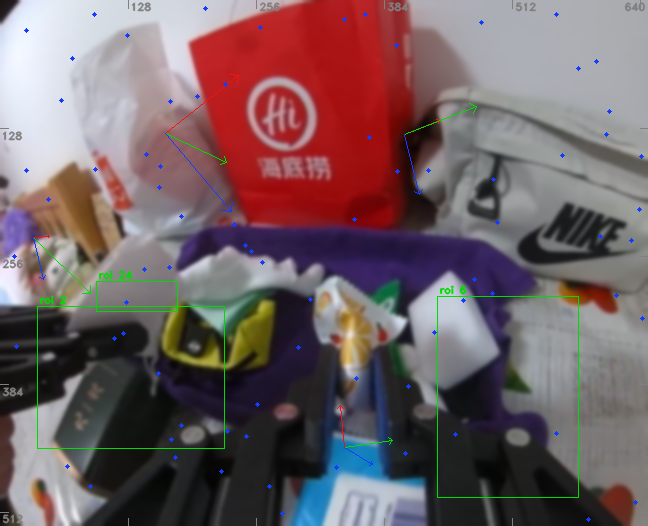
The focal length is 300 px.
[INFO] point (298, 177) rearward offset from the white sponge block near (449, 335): 6 in.
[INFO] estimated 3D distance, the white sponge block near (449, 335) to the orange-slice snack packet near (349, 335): 4 in.
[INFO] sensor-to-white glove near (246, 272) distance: 10 in.
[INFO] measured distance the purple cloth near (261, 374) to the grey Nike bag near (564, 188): 13 in.
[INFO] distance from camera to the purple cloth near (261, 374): 10 in.
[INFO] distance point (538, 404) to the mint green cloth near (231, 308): 11 in.
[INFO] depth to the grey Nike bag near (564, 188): 8 in.
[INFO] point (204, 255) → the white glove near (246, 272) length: 5 in.
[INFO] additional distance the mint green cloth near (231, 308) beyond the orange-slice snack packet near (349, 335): 6 in.
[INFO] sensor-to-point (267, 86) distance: 11 in.
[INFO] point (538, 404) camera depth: 7 in.
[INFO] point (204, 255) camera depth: 14 in.
